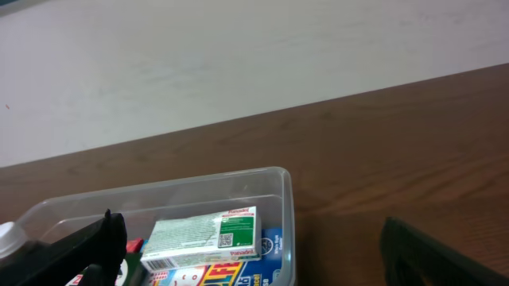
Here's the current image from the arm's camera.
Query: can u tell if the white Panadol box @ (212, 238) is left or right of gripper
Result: left
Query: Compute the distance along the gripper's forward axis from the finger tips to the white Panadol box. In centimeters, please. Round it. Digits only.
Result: 12
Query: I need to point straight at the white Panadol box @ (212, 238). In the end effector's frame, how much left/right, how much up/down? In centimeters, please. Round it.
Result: left 4, down 12
